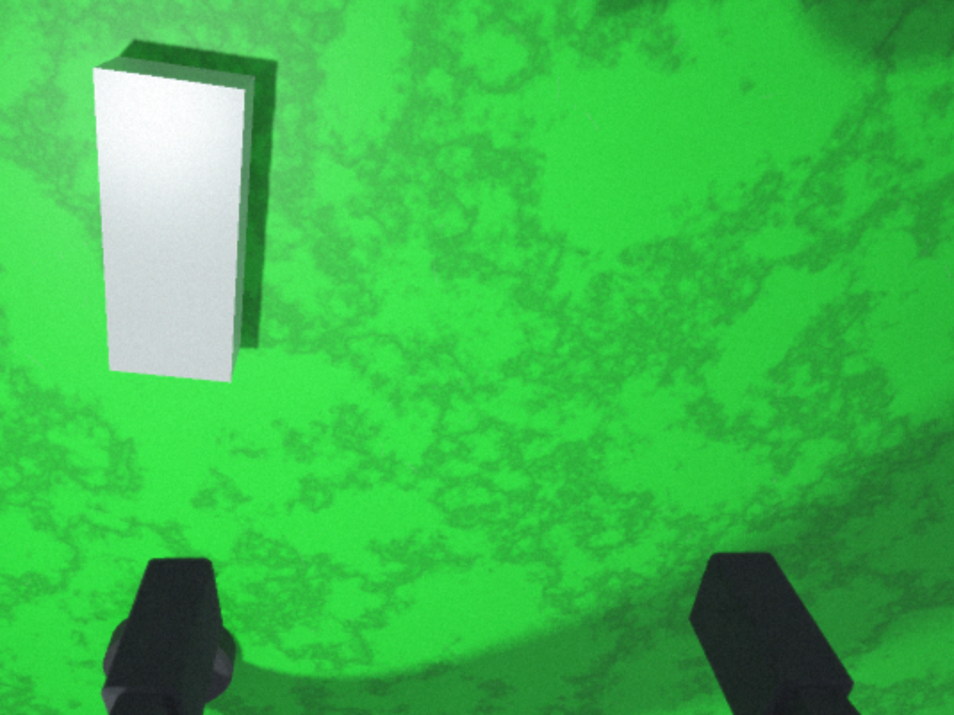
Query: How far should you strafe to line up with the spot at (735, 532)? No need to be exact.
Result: From here, 0.23 meters right.
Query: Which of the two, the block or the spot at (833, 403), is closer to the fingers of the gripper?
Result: The nearer one: the block.
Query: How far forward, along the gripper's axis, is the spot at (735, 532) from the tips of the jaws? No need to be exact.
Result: Estimated 0.27 meters.
